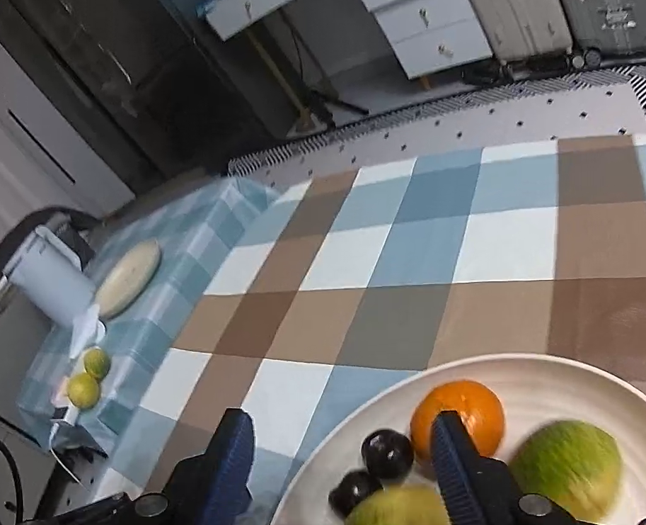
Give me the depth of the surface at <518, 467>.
The camera is 5.1 inches from the surface at <518, 467>.
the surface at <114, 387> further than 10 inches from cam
Yep
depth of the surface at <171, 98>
Looks like 80.8 inches.
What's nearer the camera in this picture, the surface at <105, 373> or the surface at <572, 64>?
The surface at <105, 373>, it seems.
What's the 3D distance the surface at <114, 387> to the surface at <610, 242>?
They're about 26.2 inches apart.
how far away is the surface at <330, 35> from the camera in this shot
78.6 inches or so.
